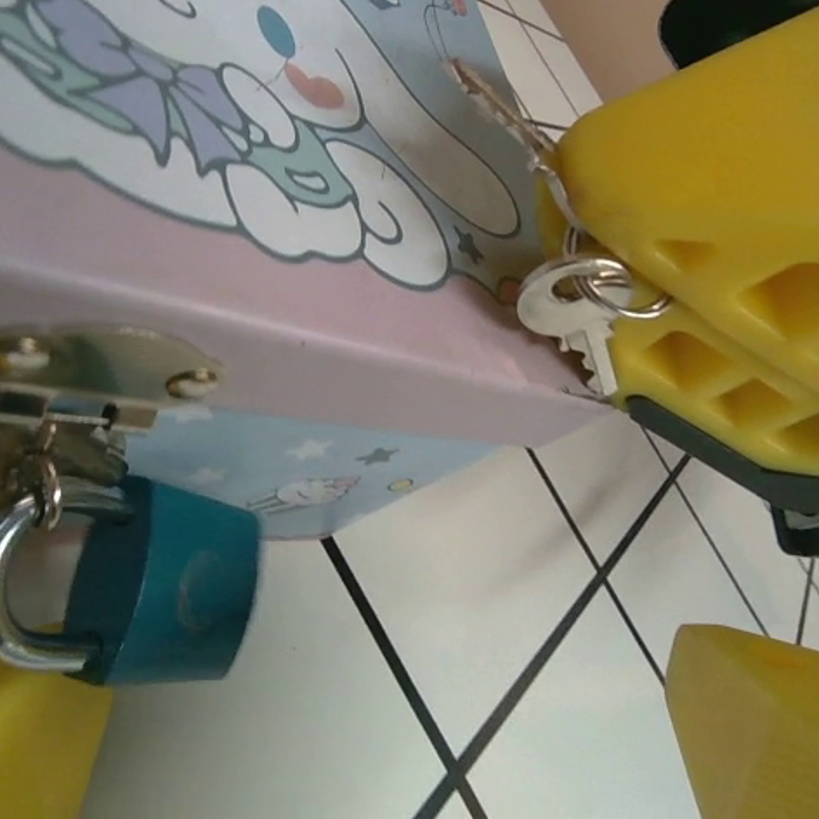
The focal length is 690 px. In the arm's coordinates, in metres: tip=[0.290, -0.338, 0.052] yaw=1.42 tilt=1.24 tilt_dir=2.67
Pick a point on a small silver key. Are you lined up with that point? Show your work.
Small silver key: pixel (587, 334)
Going straight down, the gripper lands at: (219, 715)
Error right in the image: about -0.001 m
Error up in the image: about 0.032 m
Image right, in the arm's axes = (cos(yaw), sin(yaw)) = (cos(1.42), sin(1.42)) = (0.150, 0.989)
Image up, in the arm's axes = (-sin(yaw), cos(yaw)) = (-0.989, 0.150)
Move = error right * image right + error up * image up = -0.001 * (0.150, 0.989) + 0.032 * (-0.989, 0.150) = (-0.032, 0.004) m
Target = tip + move = (0.290, -0.338) + (-0.032, 0.004) = (0.258, -0.334) m
Length of the move = sqrt((-0.032)^2 + 0.004^2) = 0.032 m
Lined up (within 0.02 m)? 0.032 >= 0.02, so no
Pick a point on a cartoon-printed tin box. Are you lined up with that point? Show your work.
Cartoon-printed tin box: pixel (261, 316)
Going straight down, the gripper lands at: (219, 715)
Error right in the image: about -0.043 m, ignoring height (the point only appears right of the landing spot because of the viewpoint)
Error up in the image: about 0.013 m
Image right, in the arm's axes = (cos(yaw), sin(yaw)) = (cos(1.42), sin(1.42)) = (0.150, 0.989)
Image up, in the arm's axes = (-sin(yaw), cos(yaw)) = (-0.989, 0.150)
Move = error right * image right + error up * image up = -0.043 * (0.150, 0.989) + 0.013 * (-0.989, 0.150) = (-0.019, -0.041) m
Target = tip + move = (0.290, -0.338) + (-0.019, -0.041) = (0.271, -0.379) m
Length of the move = sqrt((-0.019)^2 + (-0.041)^2) = 0.045 m
Lined up (within 0.02 m)? 0.045 >= 0.02, so no
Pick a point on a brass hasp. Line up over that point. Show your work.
Brass hasp: pixel (87, 377)
Going straight down, the gripper lands at: (219, 715)
Error right in the image: about -0.053 m
Error up in the image: about 0.008 m
Image right, in the arm's axes = (cos(yaw), sin(yaw)) = (cos(1.42), sin(1.42)) = (0.150, 0.989)
Image up, in the arm's axes = (-sin(yaw), cos(yaw)) = (-0.989, 0.150)
Move = error right * image right + error up * image up = -0.053 * (0.150, 0.989) + 0.008 * (-0.989, 0.150) = (-0.016, -0.051) m
Target = tip + move = (0.290, -0.338) + (-0.016, -0.051) = (0.274, -0.389) m
Length of the move = sqrt((-0.016)^2 + (-0.051)^2) = 0.053 m
Lined up before the move (within 0.02 m)? 0.053 >= 0.02, so no
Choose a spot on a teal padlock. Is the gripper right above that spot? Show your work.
Teal padlock: pixel (165, 585)
Going straight down, the gripper lands at: (219, 715)
Error right in the image: about -0.033 m
Error up in the image: about 0.002 m
Image right, in the arm's axes = (cos(yaw), sin(yaw)) = (cos(1.42), sin(1.42)) = (0.150, 0.989)
Image up, in the arm's axes = (-sin(yaw), cos(yaw)) = (-0.989, 0.150)
Move = error right * image right + error up * image up = -0.033 * (0.150, 0.989) + 0.002 * (-0.989, 0.150) = (-0.007, -0.032) m
Target = tip + move = (0.290, -0.338) + (-0.007, -0.032) = (0.283, -0.370) m
Length of the move = sqrt((-0.007)^2 + (-0.032)^2) = 0.033 m
Lined up (within 0.02 m)? 0.033 >= 0.02, so no
